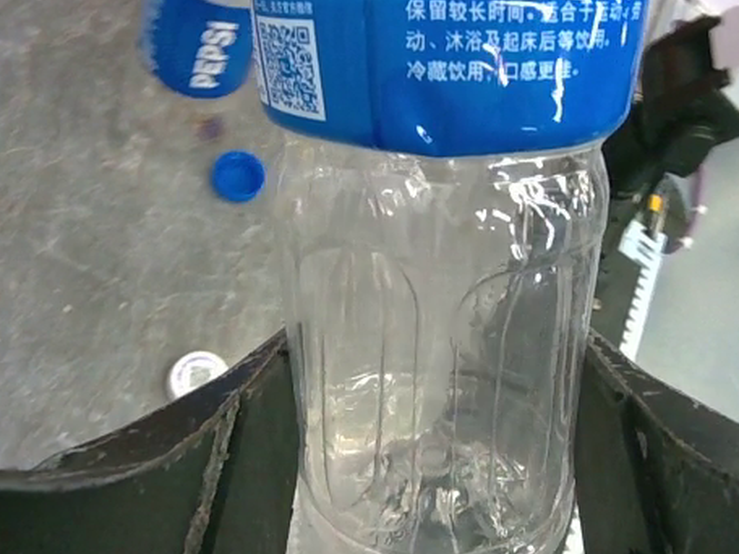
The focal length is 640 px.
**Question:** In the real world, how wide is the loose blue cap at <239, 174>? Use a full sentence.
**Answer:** Measured across, the loose blue cap at <239, 174> comes to 3.1 centimeters.

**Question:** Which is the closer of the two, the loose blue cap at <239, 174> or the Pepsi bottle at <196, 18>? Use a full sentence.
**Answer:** Weighing the loose blue cap at <239, 174> against the Pepsi bottle at <196, 18> for camera distance, the nearer is the Pepsi bottle.

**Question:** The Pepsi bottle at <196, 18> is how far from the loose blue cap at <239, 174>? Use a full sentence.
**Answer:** A string stretched from the loose blue cap at <239, 174> to the Pepsi bottle at <196, 18> would measure 13.0 centimeters.

